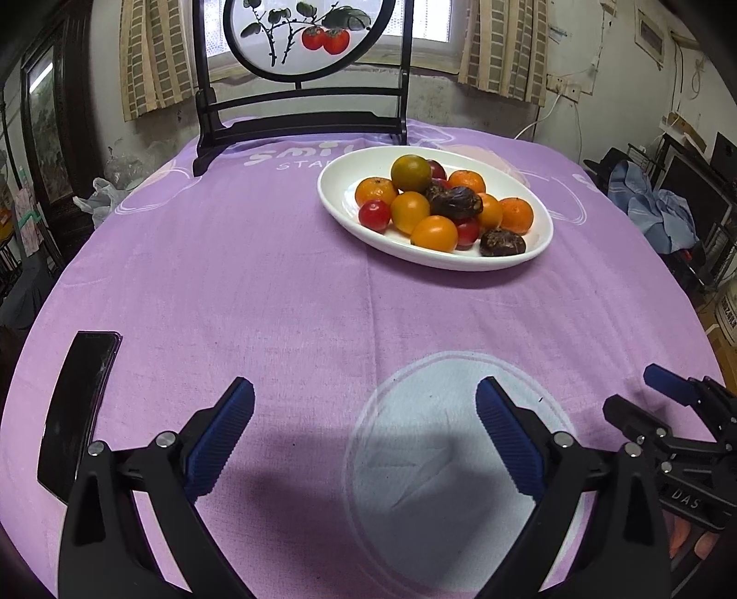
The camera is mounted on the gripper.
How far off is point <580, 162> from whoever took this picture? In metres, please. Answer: Around 0.922 metres.
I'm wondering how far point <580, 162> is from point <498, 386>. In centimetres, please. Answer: Around 144.8 centimetres.
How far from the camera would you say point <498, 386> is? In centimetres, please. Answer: Around 10.0 centimetres.
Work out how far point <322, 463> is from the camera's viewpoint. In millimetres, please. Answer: Around 134 millimetres.
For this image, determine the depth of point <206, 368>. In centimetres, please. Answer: Around 16.5 centimetres.
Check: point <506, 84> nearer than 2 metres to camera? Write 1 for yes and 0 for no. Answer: 1
